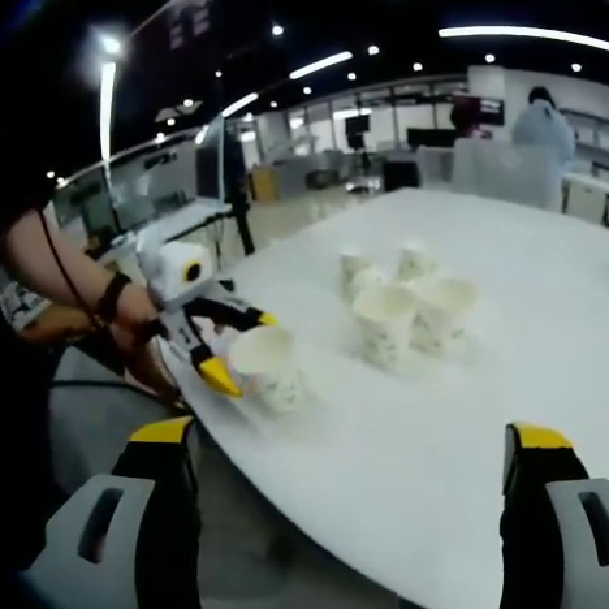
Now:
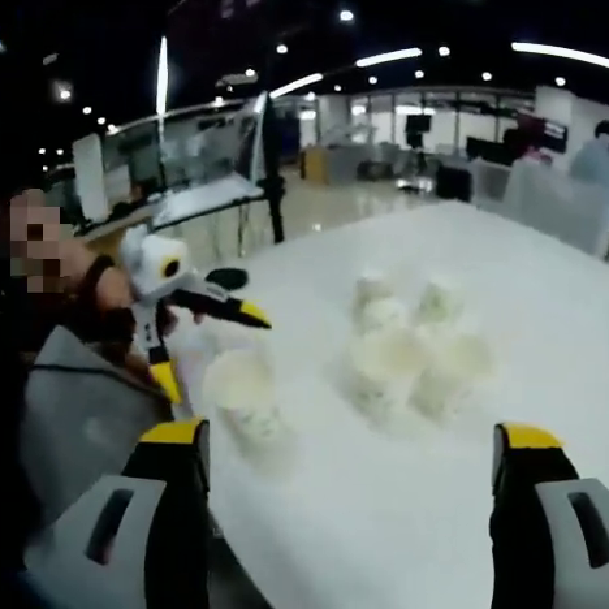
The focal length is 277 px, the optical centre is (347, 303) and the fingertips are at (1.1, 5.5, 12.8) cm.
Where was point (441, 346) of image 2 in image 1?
[426, 290]
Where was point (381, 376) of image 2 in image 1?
[382, 317]
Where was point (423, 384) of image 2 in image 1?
[418, 330]
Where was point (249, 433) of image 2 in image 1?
[276, 398]
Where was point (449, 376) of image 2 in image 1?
[439, 310]
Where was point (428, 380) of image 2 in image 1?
[422, 325]
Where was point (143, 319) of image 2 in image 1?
[175, 325]
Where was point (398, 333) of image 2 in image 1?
[386, 287]
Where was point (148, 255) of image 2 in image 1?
[168, 260]
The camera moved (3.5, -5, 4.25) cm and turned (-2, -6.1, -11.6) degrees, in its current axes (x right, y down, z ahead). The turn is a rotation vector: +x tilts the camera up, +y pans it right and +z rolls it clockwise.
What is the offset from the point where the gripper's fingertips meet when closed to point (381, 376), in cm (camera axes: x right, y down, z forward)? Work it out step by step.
Same point in image 1: (382, 317)
Lens distortion: small
Without the rotation = (382, 317) rotated by (2, 6.1, 11.6) degrees = (410, 317)
Parallax in y = 317 - 376 = -59 px
Pixels from centre = 317 - 303 = 14 px
Depth = (focal length × move down - pixels from centre × move ahead) / parallax = (277 × (-5) - 14 × 4.25) / (-59) = (-1385 - 59.5) / (-59) = -1444.5 / (-59) = 24.5 cm
Right of the camera ≈ 3.1 cm
Down from the camera ≈ 6.6 cm
Offset = (right, down, depth) - fingertips = (3.1, 6.6, 24.5) - (1.1, 5.5, 12.8) = (2.0, 1.1, 11.7) cm
Between the fingers? no
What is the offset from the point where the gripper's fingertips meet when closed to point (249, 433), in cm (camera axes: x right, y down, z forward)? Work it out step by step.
Same point in image 1: (276, 398)
Lens distortion: too large to triangulate
Depth ≈ 25.3 cm
Right of the camera ≈ -10.3 cm
Down from the camera ≈ 13.6 cm
Offset = (right, down, depth) - fingertips = (-10.3, 13.6, 25.3) - (1.1, 5.5, 12.8) = (-11.4, 8.1, 12.5) cm
Between the fingers? no
